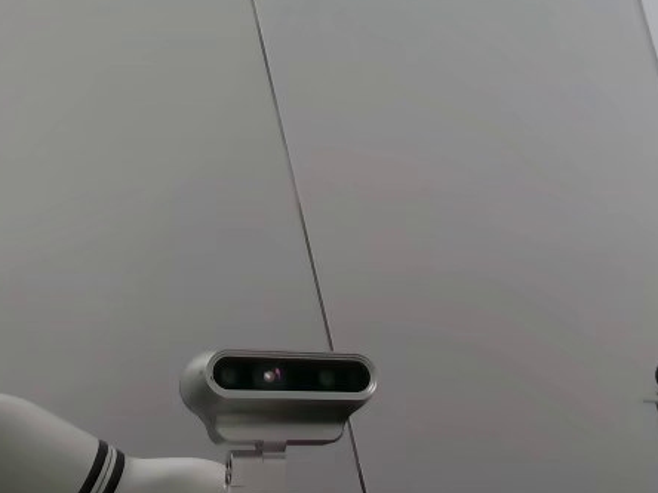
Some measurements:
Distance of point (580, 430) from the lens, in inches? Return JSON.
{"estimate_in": 34.2}
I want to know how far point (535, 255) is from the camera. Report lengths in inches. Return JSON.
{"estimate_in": 34.7}
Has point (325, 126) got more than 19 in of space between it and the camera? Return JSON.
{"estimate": true}
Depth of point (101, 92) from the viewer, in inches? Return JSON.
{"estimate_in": 32.1}
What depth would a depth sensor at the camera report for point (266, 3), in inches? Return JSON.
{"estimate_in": 33.6}
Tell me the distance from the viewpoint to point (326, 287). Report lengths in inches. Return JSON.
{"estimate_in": 32.9}
